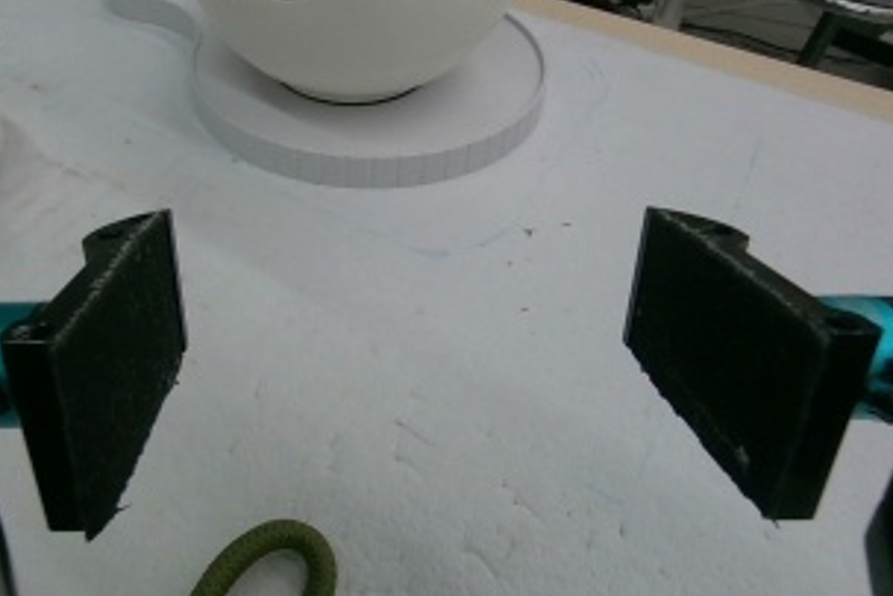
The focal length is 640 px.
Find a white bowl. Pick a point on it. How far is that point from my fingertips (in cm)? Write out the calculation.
Where the fingertips would meet: pixel (405, 321), depth ≈ 11.2 cm
White bowl: pixel (353, 13), depth ≈ 21.7 cm
Forward = object depth - fingertip depth = 21.7 - 11.2 = 10.5 cm
Right of the fingertips ≈ -0.9 cm
Down from the fingertips ≈ -9.9 cm
Distance = √(forward² + right² + down²) = √(10.5² + (-0.9)² + (-9.9)²) = 14.5 cm
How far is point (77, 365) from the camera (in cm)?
7.6
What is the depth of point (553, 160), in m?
0.272
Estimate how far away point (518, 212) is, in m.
0.248
